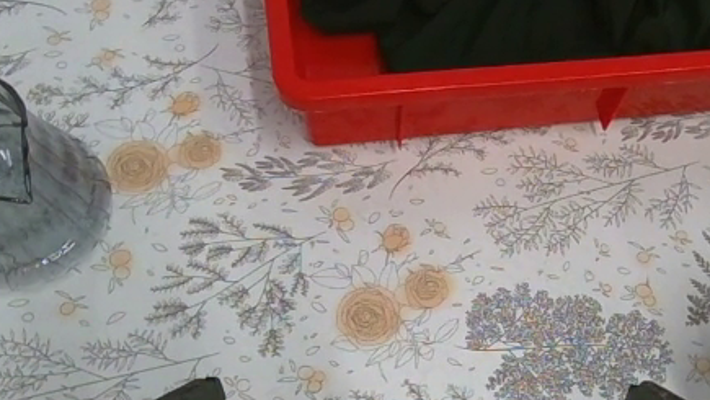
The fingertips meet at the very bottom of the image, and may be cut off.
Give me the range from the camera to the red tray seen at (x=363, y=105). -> ~40.7 cm
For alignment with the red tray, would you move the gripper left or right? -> left
